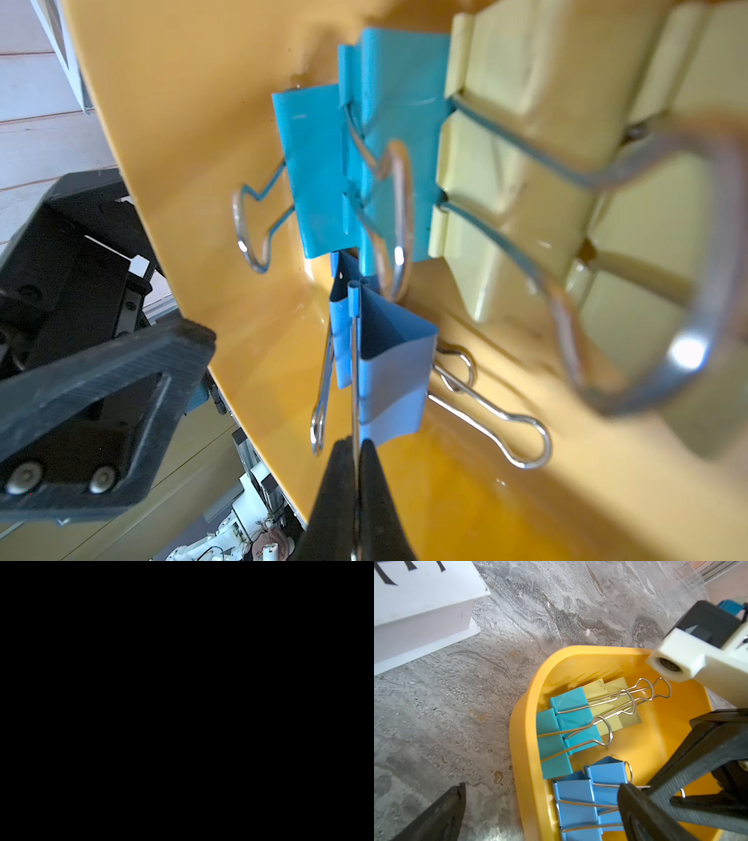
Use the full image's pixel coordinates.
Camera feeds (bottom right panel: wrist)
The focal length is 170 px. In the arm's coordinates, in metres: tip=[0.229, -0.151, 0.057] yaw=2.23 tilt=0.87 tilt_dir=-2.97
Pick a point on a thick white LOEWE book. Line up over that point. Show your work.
Thick white LOEWE book: pixel (385, 608)
Spot straight below the gripper: (516, 776)
Offset right in the image ~ -0.084 m
Offset up in the image ~ 0.081 m
Image right, in the arm's axes = (cos(yaw), sin(yaw)) = (cos(2.23), sin(2.23)) = (-0.612, 0.790)
Image up, in the arm's axes = (-sin(yaw), cos(yaw)) = (-0.790, -0.612)
Move = offset right * image right + offset up * image up = -0.084 * (-0.612, 0.790) + 0.081 * (-0.790, -0.612) = (-0.013, -0.116) m
Target = tip + move = (0.229, -0.151) + (-0.013, -0.116) = (0.216, -0.267) m
Length of the move = sqrt((-0.013)**2 + (-0.116)**2) = 0.117 m
Lined up to begin with (within 0.02 m)? 0.117 >= 0.02, so no
